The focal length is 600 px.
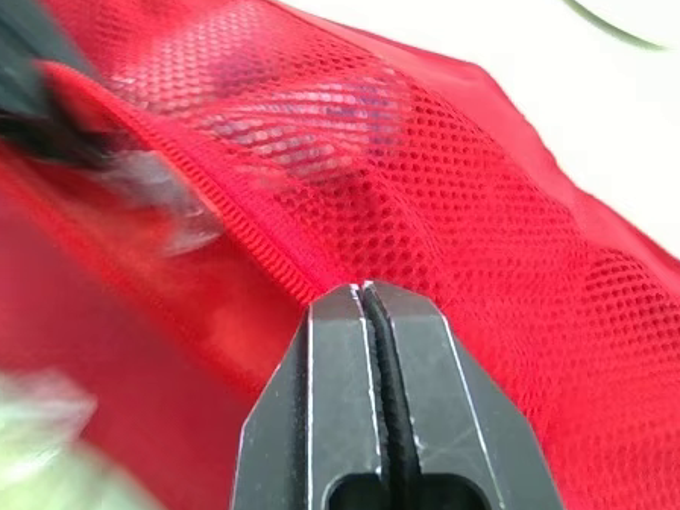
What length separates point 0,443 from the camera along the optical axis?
112mm

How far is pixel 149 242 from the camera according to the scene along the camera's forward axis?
0.144m

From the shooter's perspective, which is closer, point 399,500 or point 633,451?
point 399,500

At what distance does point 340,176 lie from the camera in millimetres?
148

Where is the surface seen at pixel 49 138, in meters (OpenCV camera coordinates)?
(-0.072, -0.029, 0.140)

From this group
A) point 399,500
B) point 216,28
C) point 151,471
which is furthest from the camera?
point 216,28

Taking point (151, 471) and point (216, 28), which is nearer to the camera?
point (151, 471)

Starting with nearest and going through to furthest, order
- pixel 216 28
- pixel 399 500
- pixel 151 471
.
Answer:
pixel 399 500
pixel 151 471
pixel 216 28

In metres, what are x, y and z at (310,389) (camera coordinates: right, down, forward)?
(-0.003, 0.015, 0.066)

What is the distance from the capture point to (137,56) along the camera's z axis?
0.170m

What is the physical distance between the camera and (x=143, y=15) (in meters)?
0.189

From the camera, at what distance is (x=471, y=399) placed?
2.55 inches

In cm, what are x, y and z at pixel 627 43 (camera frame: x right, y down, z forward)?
(18.6, -13.7, 39.5)

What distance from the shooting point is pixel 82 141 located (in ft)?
0.460

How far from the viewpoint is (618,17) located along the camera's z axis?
1.271 ft

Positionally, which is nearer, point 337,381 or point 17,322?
point 337,381

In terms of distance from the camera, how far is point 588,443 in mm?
144

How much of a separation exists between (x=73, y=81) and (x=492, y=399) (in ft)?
0.379

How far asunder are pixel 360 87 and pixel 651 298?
10.7cm

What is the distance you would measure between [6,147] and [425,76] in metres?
0.120

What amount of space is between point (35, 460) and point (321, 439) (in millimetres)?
83

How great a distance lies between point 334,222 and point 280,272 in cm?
2.6
